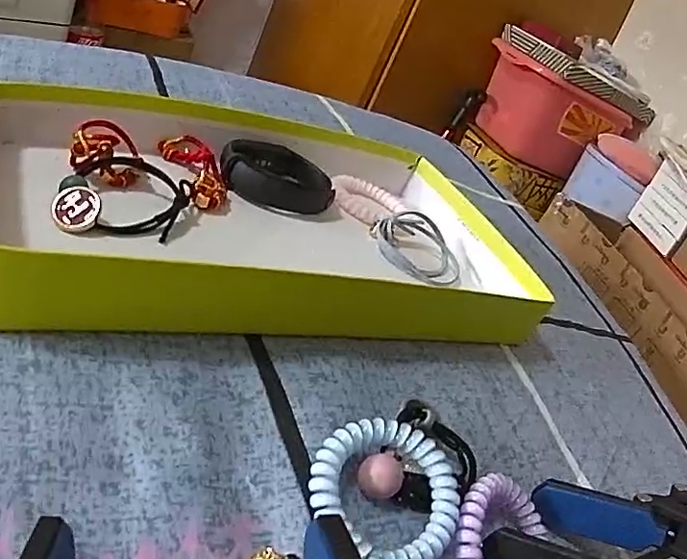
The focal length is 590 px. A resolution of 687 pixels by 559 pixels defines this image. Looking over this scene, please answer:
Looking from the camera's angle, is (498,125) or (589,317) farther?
(498,125)

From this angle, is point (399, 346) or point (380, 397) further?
point (399, 346)

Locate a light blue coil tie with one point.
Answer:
(377, 495)

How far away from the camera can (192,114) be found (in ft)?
1.019

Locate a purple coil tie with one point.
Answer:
[473,540]

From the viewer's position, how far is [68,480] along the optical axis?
0.462 ft

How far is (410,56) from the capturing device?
1.179 meters

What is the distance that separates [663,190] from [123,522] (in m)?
1.095

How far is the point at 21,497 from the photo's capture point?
5.07 inches

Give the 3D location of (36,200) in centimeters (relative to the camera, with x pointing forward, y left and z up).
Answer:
(23.0, 13.0, 3.8)

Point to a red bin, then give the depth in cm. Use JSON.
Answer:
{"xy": [561, 110], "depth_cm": 112.5}

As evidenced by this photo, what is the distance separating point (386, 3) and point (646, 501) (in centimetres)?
117.0

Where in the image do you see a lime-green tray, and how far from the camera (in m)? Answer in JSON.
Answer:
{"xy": [252, 302], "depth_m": 0.208}

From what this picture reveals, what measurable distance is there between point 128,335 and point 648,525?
0.209m

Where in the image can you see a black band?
[278,175]

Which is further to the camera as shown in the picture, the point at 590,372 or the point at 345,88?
the point at 345,88

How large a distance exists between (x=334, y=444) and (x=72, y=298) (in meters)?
0.095

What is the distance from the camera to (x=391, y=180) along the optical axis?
0.401 meters

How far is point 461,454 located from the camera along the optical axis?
217 millimetres

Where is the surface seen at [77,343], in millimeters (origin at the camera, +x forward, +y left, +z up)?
(178, 86, -20)

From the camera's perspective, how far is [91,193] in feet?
0.740

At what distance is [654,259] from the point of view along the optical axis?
948 mm
